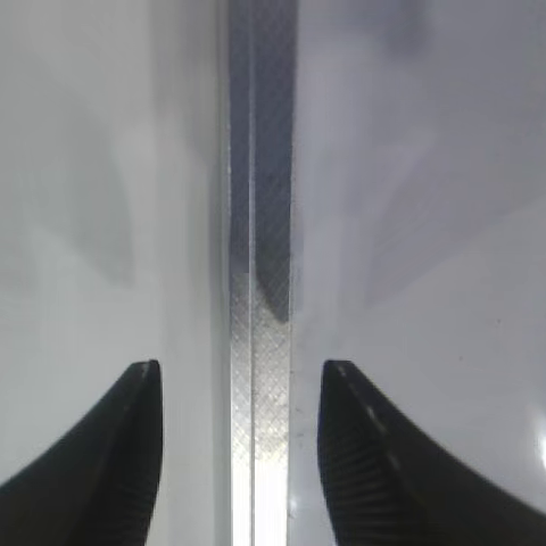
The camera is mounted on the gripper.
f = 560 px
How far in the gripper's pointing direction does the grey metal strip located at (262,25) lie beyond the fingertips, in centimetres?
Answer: 4.0 cm ahead.
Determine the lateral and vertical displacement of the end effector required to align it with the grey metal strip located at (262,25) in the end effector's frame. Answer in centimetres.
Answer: Move 0.5 cm right and 7.6 cm up.
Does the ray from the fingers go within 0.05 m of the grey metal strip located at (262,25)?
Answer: No
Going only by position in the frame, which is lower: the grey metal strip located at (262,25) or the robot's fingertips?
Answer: In the frame, the robot's fingertips appear lower than the grey metal strip located at (262,25).
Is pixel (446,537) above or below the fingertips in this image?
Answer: In the image, pixel (446,537) is below the fingertips.
